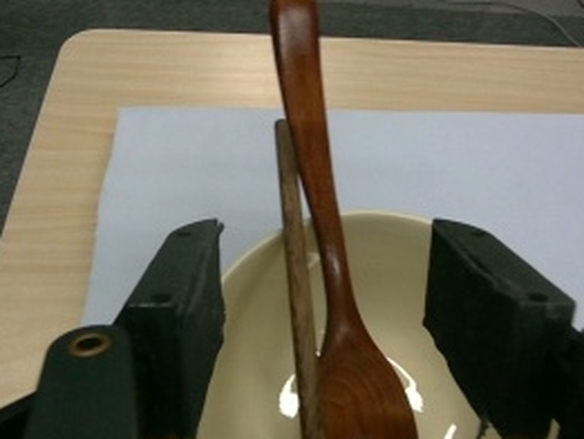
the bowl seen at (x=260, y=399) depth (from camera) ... 17.7 centimetres.
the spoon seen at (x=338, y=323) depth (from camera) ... 16.0 centimetres.
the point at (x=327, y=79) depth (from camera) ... 33.7 centimetres.
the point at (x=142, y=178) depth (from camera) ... 25.3 centimetres.
